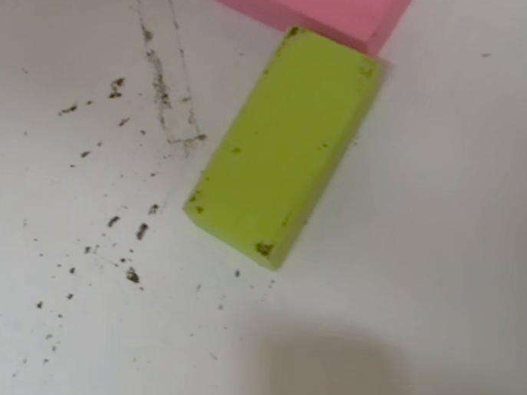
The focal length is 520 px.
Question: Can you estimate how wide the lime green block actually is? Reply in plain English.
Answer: Width-wise, the lime green block comes in at 32 mm.

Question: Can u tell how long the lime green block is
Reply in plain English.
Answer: Measured end to end, the lime green block is approximately 63 mm.

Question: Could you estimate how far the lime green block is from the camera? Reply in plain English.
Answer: The lime green block has a depth from the camera of 148 mm.

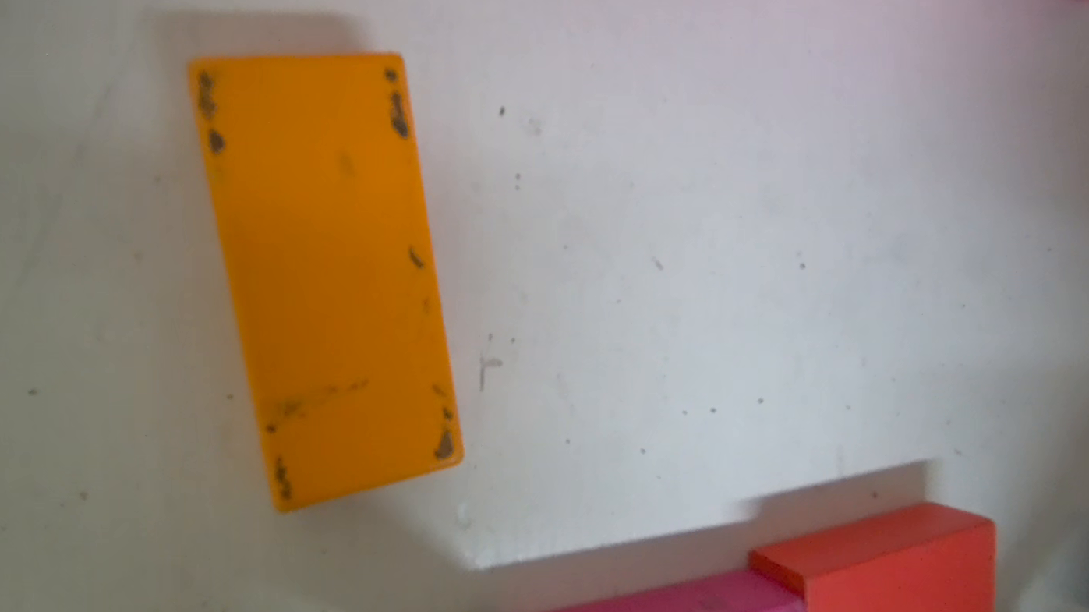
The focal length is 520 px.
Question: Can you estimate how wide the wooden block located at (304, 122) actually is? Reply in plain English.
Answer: Width-wise, the wooden block located at (304, 122) comes in at 27 mm.

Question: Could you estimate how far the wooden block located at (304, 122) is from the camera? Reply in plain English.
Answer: The wooden block located at (304, 122) has a depth from the camera of 70 mm.

